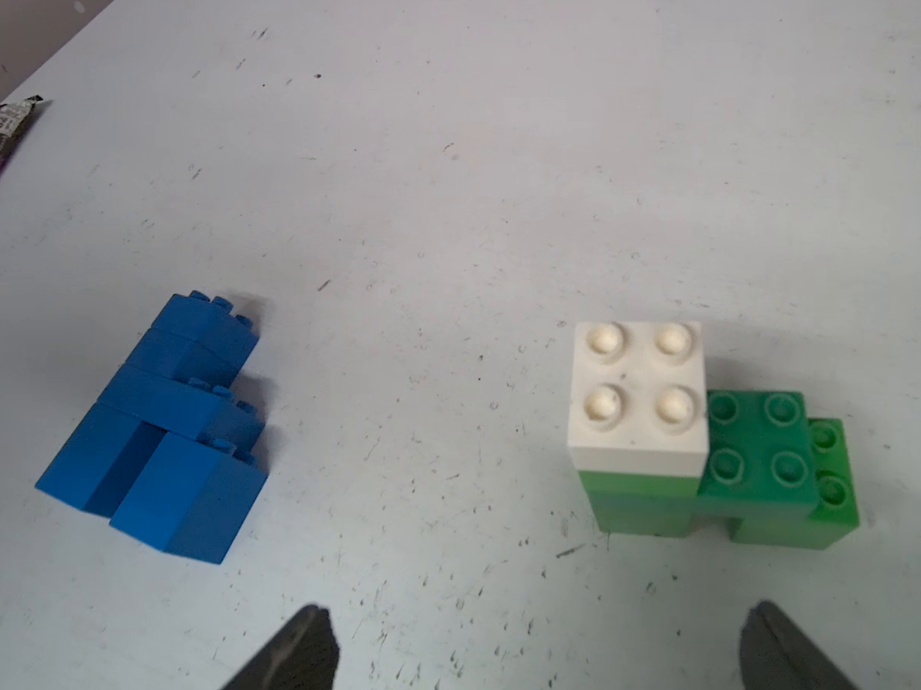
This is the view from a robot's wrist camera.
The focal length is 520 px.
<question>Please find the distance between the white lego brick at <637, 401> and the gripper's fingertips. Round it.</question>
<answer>Around 5 centimeters, I'd say.</answer>
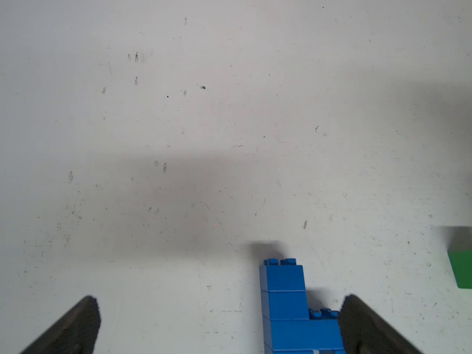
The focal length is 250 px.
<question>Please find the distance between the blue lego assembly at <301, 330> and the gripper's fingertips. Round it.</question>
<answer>Around 14 centimeters, I'd say.</answer>
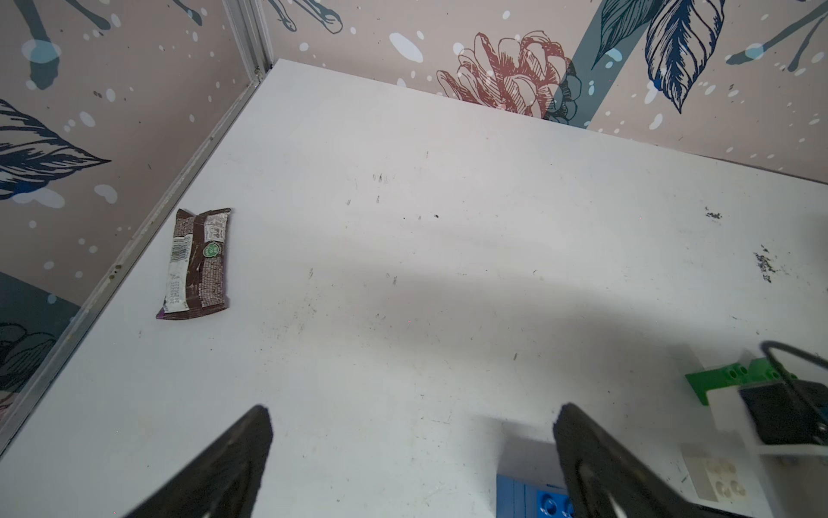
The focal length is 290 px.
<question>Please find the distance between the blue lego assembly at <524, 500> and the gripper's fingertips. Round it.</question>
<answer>Around 22 centimeters, I'd say.</answer>
